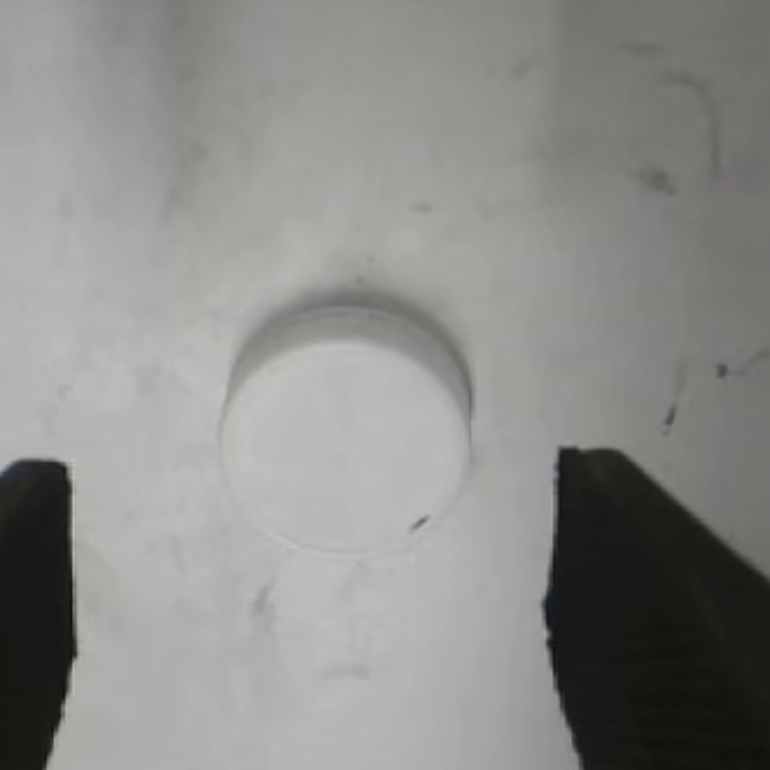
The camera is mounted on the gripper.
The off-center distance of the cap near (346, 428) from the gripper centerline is 6 millimeters right.
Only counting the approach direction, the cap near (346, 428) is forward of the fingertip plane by 49 millimeters.
